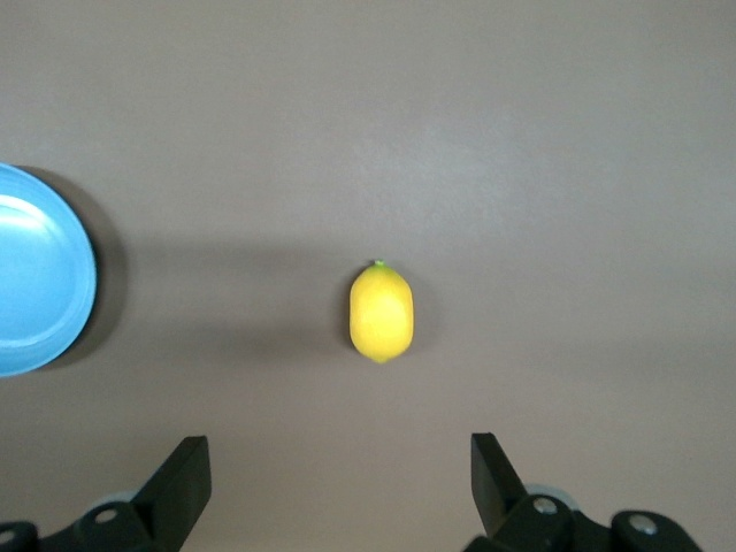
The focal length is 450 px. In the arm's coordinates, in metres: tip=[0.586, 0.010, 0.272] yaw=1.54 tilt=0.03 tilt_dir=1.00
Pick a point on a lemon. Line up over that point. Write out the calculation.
Lemon: pixel (382, 305)
Where the gripper would land: (350, 311)
Gap right in the image: about 0.028 m
Gap up in the image: about 0.008 m
Image right, in the arm's axes = (cos(yaw), sin(yaw)) = (cos(1.54), sin(1.54)) = (0.031, 1.000)
Image up, in the arm's axes = (-sin(yaw), cos(yaw)) = (-1.000, 0.031)
Move = gap right * image right + gap up * image up = 0.028 * (0.031, 1.000) + 0.008 * (-1.000, 0.031) = (-0.007, 0.028) m
Target = tip + move = (0.586, 0.010) + (-0.007, 0.028) = (0.579, 0.038) m
Length of the move = sqrt((-0.007)^2 + 0.028^2) = 0.029 m
Already lined up (within 0.02 m)? 0.029 >= 0.02, so no
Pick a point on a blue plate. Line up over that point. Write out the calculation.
Blue plate: pixel (47, 258)
Where the gripper would land: (350, 311)
Gap right in the image: about -0.282 m
Gap up in the image: about 0.048 m
Image right, in the arm's axes = (cos(yaw), sin(yaw)) = (cos(1.54), sin(1.54)) = (0.031, 1.000)
Image up, in the arm's axes = (-sin(yaw), cos(yaw)) = (-1.000, 0.031)
Move = gap right * image right + gap up * image up = -0.282 * (0.031, 1.000) + 0.048 * (-1.000, 0.031) = (-0.057, -0.281) m
Target = tip + move = (0.586, 0.010) + (-0.057, -0.281) = (0.529, -0.271) m
Length of the move = sqrt((-0.057)^2 + (-0.281)^2) = 0.287 m
Already lined up (within 0.02 m)? 0.287 >= 0.02, so no
